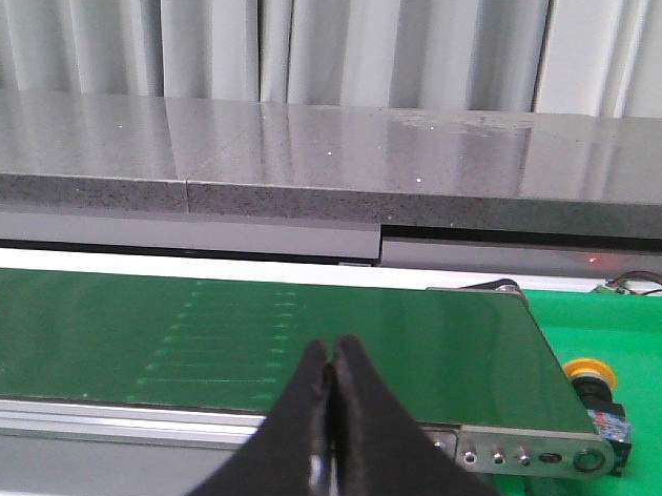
The direct distance between the green belt at 260,333 and the bright green mat at 625,324 works out to fourteen inches.
From the lens, the button at 585,371 is about fifteen inches away.
Between the green belt at 260,333 and the bright green mat at 625,324, the one closer to the camera is the green belt.
